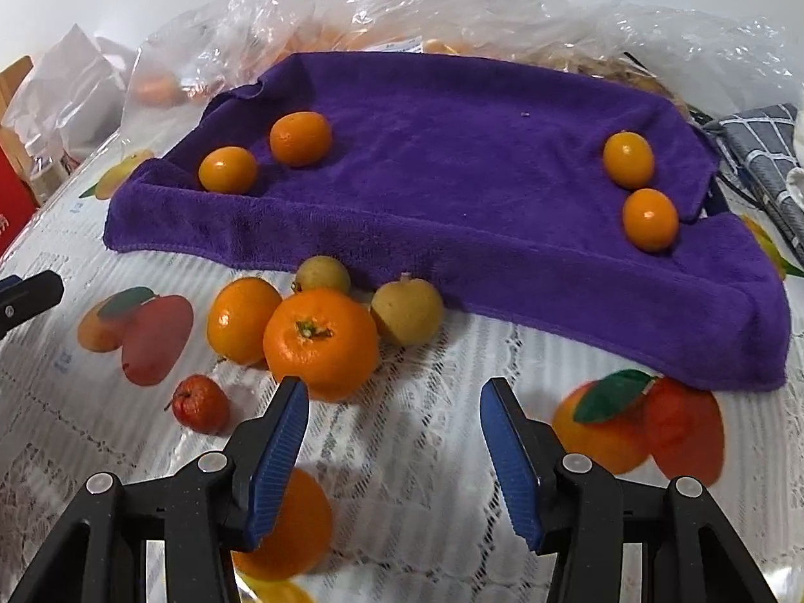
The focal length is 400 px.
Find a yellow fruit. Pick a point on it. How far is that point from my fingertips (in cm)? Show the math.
Where the fingertips would meet: pixel (397, 394), depth ≈ 12.9 cm
Yellow fruit: pixel (406, 309), depth ≈ 14.5 cm
Ahead = object depth − fingertip depth = 14.5 − 12.9 = 1.6 cm
Right of the fingertips ≈ 0.3 cm
Down from the fingertips ≈ -2.7 cm
Straight-line distance = √(ahead² + right² + down²) = √(1.6² + 0.3² + (-2.7)²) = 3.2 cm
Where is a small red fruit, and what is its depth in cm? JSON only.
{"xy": [198, 403], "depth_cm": 12.9}
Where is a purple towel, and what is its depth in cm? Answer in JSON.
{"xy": [463, 172], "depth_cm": 22.5}
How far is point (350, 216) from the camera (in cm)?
15.7
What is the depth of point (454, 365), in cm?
15.3
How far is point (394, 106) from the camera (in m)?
0.285
